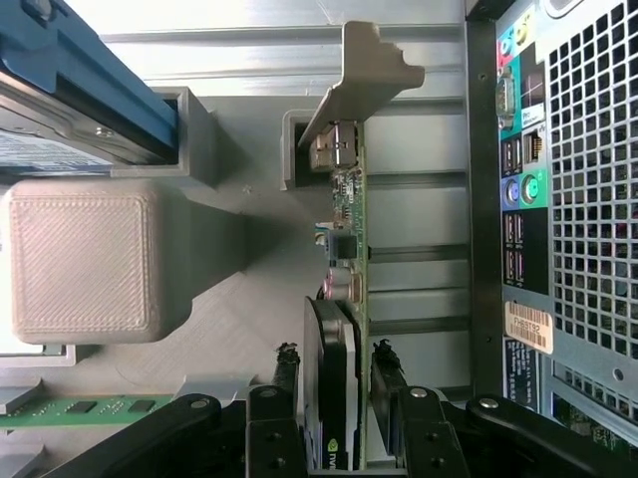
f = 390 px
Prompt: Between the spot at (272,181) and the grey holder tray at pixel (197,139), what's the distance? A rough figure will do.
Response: roughly 5 cm

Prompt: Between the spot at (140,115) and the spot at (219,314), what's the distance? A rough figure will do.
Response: roughly 11 cm

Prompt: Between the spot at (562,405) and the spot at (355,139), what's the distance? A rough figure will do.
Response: roughly 16 cm

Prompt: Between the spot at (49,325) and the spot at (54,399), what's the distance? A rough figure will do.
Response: roughly 17 cm

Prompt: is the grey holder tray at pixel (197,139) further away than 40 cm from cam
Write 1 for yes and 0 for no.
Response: 0

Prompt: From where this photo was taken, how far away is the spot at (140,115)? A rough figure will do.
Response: roughly 13 cm

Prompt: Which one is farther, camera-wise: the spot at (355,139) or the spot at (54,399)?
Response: the spot at (54,399)

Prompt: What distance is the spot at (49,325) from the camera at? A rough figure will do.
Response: roughly 6 cm

